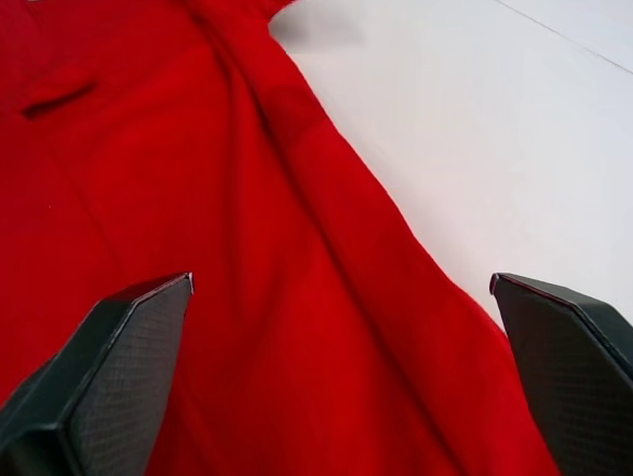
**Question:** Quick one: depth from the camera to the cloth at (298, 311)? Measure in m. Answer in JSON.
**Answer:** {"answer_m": 0.159}

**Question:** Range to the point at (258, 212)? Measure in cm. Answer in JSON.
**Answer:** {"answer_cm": 19.0}

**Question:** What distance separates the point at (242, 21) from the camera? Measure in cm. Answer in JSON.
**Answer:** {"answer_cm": 27.3}

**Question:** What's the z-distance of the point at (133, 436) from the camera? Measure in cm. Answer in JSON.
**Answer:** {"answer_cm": 6.9}

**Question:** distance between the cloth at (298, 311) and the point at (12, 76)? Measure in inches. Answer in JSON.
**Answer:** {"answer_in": 9.2}

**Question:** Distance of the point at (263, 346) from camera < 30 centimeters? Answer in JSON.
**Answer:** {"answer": true}

